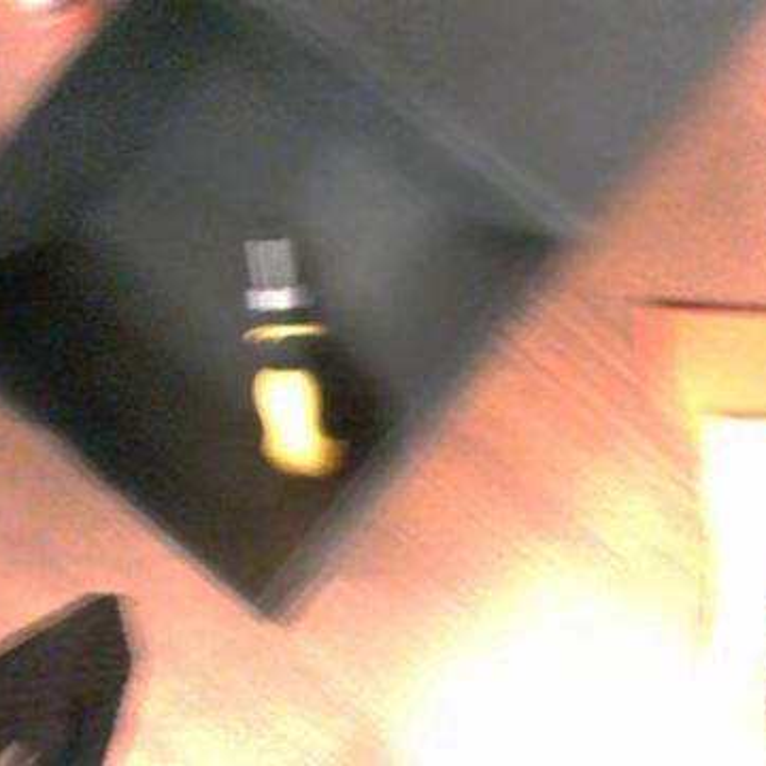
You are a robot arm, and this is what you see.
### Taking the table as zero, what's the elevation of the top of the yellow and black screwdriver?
Its top is 42 mm up.

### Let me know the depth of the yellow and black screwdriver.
The yellow and black screwdriver sits about 334 mm away.

